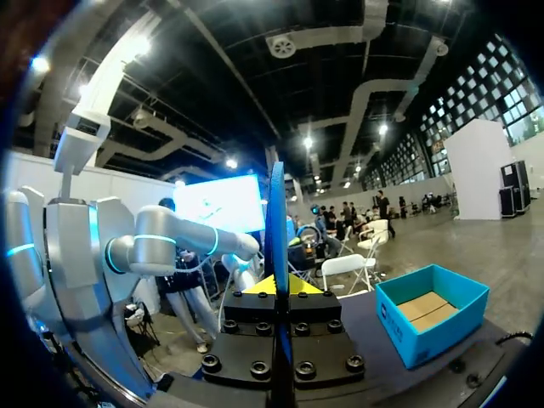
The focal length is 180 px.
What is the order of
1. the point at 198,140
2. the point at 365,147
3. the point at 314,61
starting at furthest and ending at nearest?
the point at 365,147, the point at 198,140, the point at 314,61

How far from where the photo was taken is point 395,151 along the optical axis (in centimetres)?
626.8

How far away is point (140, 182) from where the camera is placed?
8.053 ft

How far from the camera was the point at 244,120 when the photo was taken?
507.8cm

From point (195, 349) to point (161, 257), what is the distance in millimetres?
1828

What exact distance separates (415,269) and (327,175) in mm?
5266

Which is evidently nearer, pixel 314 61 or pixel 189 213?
pixel 189 213

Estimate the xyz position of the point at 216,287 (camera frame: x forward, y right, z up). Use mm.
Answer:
(2999, -1287, -1498)

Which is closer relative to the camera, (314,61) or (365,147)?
(314,61)

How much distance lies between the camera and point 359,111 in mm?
5149

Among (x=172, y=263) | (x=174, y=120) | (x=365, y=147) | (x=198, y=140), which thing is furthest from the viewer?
(x=365, y=147)

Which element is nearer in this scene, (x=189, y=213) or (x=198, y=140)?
(x=189, y=213)

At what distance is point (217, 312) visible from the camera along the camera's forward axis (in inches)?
91.99

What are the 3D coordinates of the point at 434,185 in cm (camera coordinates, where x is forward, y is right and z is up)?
(502.8, 579.1, 89.3)

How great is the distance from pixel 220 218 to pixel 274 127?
4844 millimetres

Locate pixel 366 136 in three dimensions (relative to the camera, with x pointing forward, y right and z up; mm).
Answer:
(6243, 3331, 2922)

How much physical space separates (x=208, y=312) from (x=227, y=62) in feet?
15.399

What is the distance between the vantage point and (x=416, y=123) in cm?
507.9

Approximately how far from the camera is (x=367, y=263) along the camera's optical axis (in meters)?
2.202

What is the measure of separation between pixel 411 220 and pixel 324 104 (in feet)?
18.052

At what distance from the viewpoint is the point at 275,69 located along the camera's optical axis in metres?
3.612

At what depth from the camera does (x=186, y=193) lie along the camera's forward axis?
1.824m

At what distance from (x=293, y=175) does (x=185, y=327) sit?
627.0 cm
